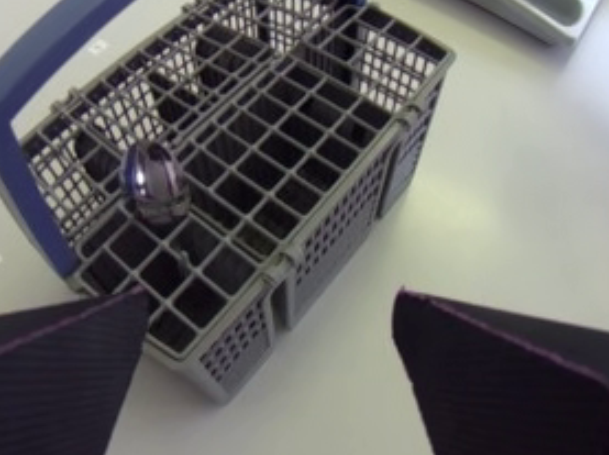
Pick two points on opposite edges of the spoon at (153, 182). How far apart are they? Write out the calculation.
Physical size ≈ 2.6 cm
Edge pixels: (125, 192), (184, 173)
Size in pixels = sqrt((184 - 125)^2 + (192 - 173)^2) = 62 px
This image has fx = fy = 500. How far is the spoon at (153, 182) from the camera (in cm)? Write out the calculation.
Distance from the camera = focal length * physical size / size in pixels = 500 * 2.6 / 62 = 21.0 cm
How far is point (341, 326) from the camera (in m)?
0.296
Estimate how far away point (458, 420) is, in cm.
7.4
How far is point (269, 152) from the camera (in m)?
0.233
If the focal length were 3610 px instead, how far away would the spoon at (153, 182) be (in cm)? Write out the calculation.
Distance from the camera = focal length * physical size / size in pixels = 3610 * 2.6 / 62 = 151.4 cm
